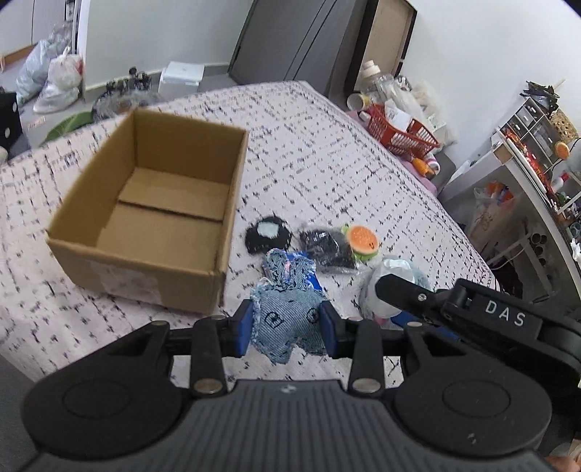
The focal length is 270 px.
Where along the depth axis is pixel column 159, row 27, counting from the camera, in centimetres?
It's 84.8 centimetres away.
Do you think pixel column 408, row 163 or pixel column 198, row 39 is closer to the camera?
Pixel column 408, row 163 is nearer the lens.
Estimate the camera's range to pixel column 215, row 70. (Unit: centimetres)
I'd say 132.0 centimetres.
Okay, pixel column 338, row 284 versus pixel column 458, row 414: which one's closer to the camera?
Looks like pixel column 458, row 414.
How far is pixel column 467, row 246 from where the picture was taken, in centimetres?
That's 49.8 centimetres.
Straight-line distance, pixel column 467, row 246 to pixel column 458, row 414, in centimetres?
I get 57.7 centimetres.
Using depth, how far is pixel column 338, row 284 from pixel column 408, row 163, in centimetres?
~47.3 centimetres
